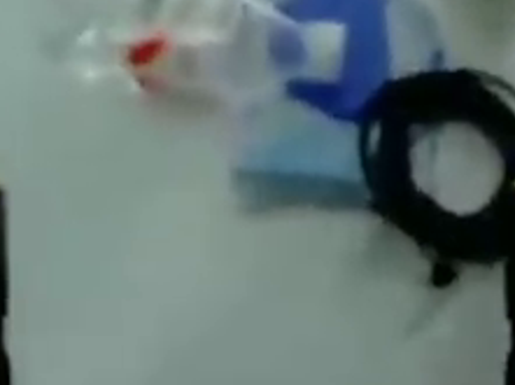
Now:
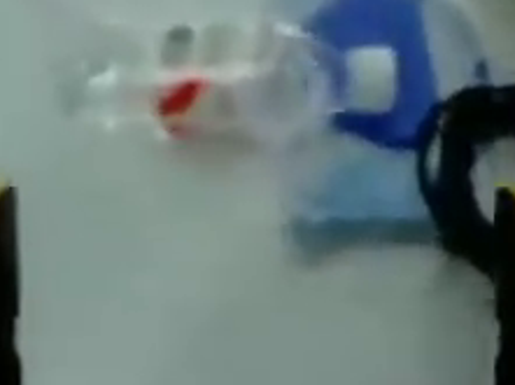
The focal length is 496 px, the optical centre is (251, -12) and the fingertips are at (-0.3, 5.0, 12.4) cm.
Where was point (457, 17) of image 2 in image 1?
[422, 12]
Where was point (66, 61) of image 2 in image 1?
[57, 29]
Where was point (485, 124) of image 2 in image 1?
[436, 107]
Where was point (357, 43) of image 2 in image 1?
[314, 17]
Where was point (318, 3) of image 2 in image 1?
out of view
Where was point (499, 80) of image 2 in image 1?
[452, 66]
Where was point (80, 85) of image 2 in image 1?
[65, 41]
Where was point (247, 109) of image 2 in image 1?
[210, 70]
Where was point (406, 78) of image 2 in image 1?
[356, 52]
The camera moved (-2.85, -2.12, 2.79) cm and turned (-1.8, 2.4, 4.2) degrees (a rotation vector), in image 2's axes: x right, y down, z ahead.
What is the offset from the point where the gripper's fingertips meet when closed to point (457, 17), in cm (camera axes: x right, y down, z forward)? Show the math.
In image 1: (422, 12)
Lens distortion: too large to triangulate
Estimated depth ≈ 30.0 cm
Right of the camera ≈ 13.3 cm
Down from the camera ≈ 1.9 cm
From the fingertips = (right, down, depth) − fingertips = (13.3, 1.9, 30.0) − (-0.3, 5.0, 12.4) = (13.6, -3.1, 17.6) cm
Between the fingers? no
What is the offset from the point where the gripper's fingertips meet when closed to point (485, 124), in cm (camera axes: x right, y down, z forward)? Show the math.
In image 1: (436, 107)
Lens distortion: too large to triangulate
Estimated depth ≈ 23.0 cm
Right of the camera ≈ 12.1 cm
Down from the camera ≈ 7.1 cm
From the fingertips = (right, down, depth) − fingertips = (12.1, 7.1, 23.0) − (-0.3, 5.0, 12.4) = (12.4, 2.1, 10.6) cm
Between the fingers? no
